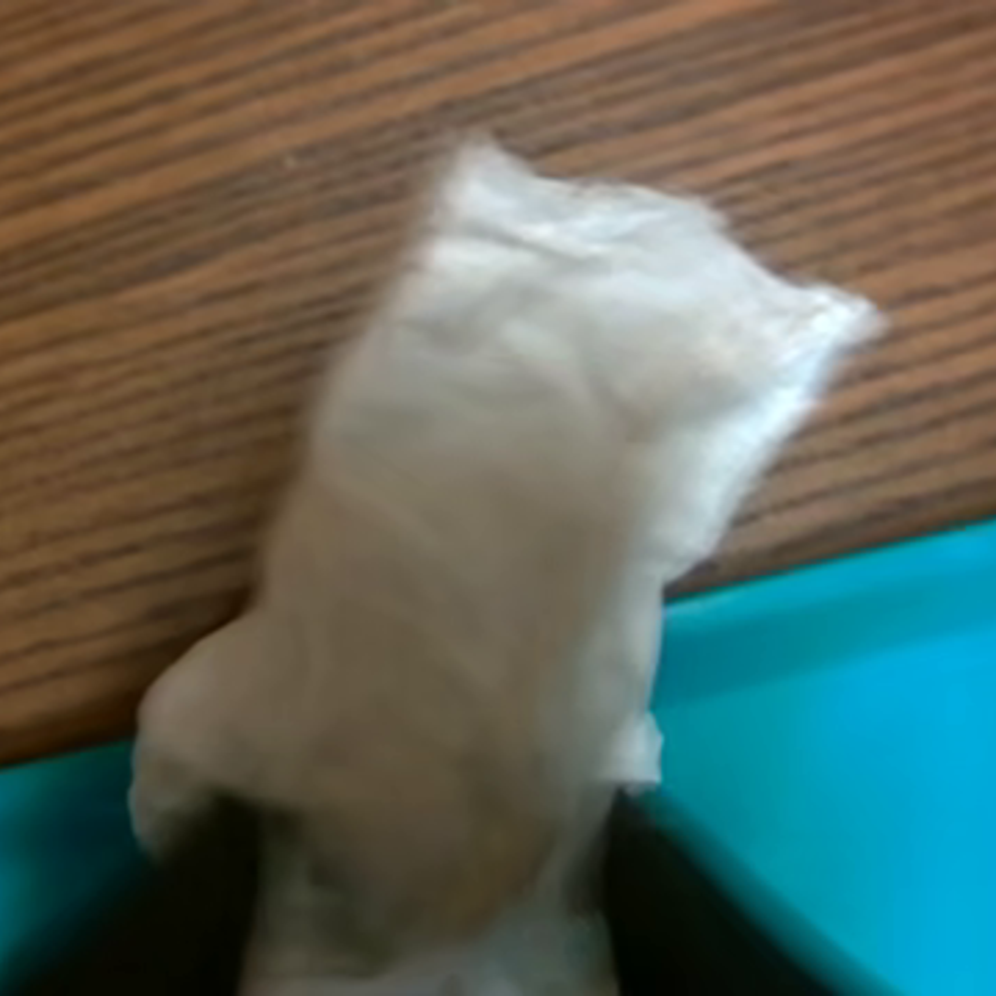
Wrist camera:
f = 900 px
How far am I from the white tissue, measured at the fingertips? Report lengths in inches. Leave out the unit.
Answer: 2.1
